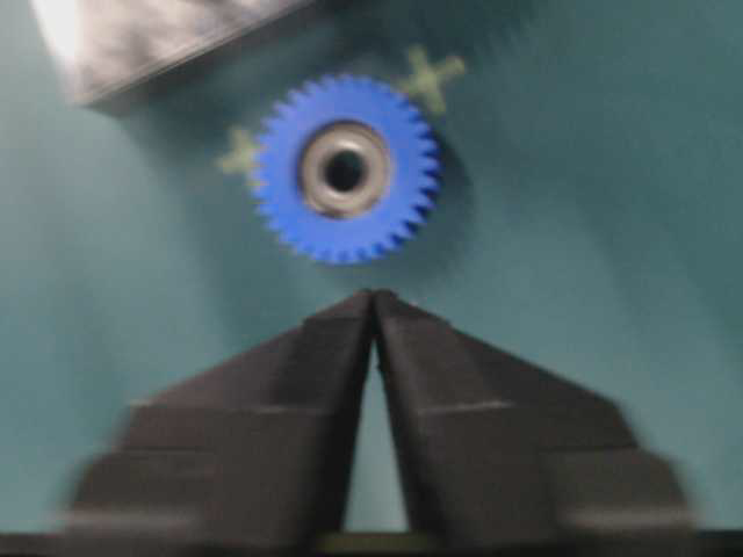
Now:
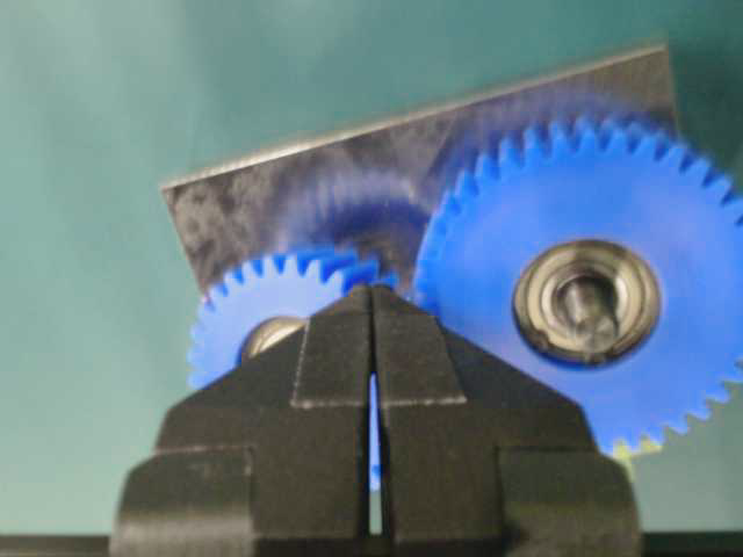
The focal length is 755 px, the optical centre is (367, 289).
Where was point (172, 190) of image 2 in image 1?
out of view
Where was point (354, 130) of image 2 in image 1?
out of view
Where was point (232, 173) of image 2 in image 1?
out of view
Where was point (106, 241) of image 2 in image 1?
out of view
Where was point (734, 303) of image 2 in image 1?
out of view
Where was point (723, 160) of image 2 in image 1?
out of view
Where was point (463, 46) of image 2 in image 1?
out of view
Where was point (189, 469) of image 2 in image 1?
on the gripper
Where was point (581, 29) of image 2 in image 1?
out of view
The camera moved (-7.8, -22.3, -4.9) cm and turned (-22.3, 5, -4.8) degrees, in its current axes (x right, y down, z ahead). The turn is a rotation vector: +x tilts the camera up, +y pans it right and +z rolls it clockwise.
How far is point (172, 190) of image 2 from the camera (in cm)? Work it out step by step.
In image 1: out of view, so can't triangulate
Depth: about 22.6 cm
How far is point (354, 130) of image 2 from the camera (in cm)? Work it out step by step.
In image 1: out of view, so can't triangulate
Depth: about 21.4 cm
